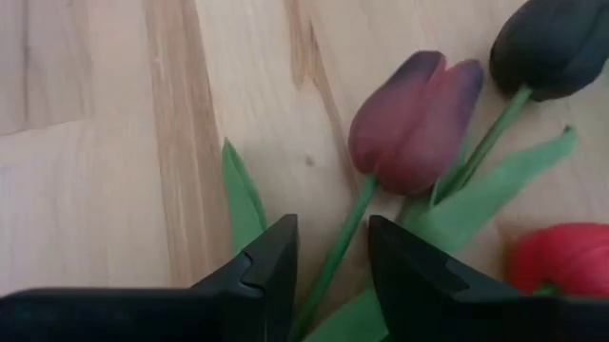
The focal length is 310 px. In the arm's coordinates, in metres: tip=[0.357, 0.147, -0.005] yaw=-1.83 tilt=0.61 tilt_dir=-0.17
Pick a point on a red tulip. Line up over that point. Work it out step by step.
Red tulip: at (561, 261)
Going straight down, the gripper lands at: (335, 224)
Error right in the image ≈ 0.064 m
Error up in the image ≈ -0.012 m
Image right, in the arm's axes = (cos(yaw), sin(yaw)) = (cos(-1.83), sin(-1.83)) = (-0.256, -0.967)
Image up, in the arm's axes = (-sin(yaw), cos(yaw)) = (0.967, -0.256)
Move = error right × image right + error up × image up = 0.064 × (-0.256, -0.967) + (-0.012) × (0.967, -0.256) = (-0.028, -0.059) m
Goal = tip + move = (0.357, 0.147) + (-0.028, -0.059) = (0.329, 0.088) m
Length of the move = √((-0.028)² + (-0.059)²) = 0.065 m
Lined up to begin with (within 0.02 m)? 0.065 ≥ 0.02, so no
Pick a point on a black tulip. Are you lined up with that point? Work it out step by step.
Black tulip: at (551, 43)
Going straight down, the gripper lands at: (335, 224)
Error right in the image ≈ 0.068 m
Error up in the image ≈ 0.054 m
Image right, in the arm's axes = (cos(yaw), sin(yaw)) = (cos(-1.83), sin(-1.83)) = (-0.256, -0.967)
Image up, in the arm's axes = (-sin(yaw), cos(yaw)) = (0.967, -0.256)
Move = error right × image right + error up × image up = 0.068 × (-0.256, -0.967) + 0.054 × (0.967, -0.256) = (0.035, -0.080) m
Goal = tip + move = (0.357, 0.147) + (0.035, -0.080) = (0.392, 0.067) m
Length of the move = √(0.035² + (-0.080)²) = 0.087 m
Lined up (within 0.02 m)? 0.087 ≥ 0.02, so no
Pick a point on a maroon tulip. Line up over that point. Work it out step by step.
Maroon tulip: at (413, 120)
Going straight down, the gripper lands at: (335, 224)
Error right in the image ≈ 0.021 m
Error up in the image ≈ 0.025 m
Image right, in the arm's axes = (cos(yaw), sin(yaw)) = (cos(-1.83), sin(-1.83)) = (-0.256, -0.967)
Image up, in the arm's axes = (-sin(yaw), cos(yaw)) = (0.967, -0.256)
Move = error right × image right + error up × image up = 0.021 × (-0.256, -0.967) + 0.025 × (0.967, -0.256) = (0.019, -0.027) m
Goal = tip + move = (0.357, 0.147) + (0.019, -0.027) = (0.376, 0.120) m
Length of the move = √(0.019² + (-0.027)²) = 0.033 m
Lined up to begin with (within 0.02 m)? 0.033 ≥ 0.02, so no
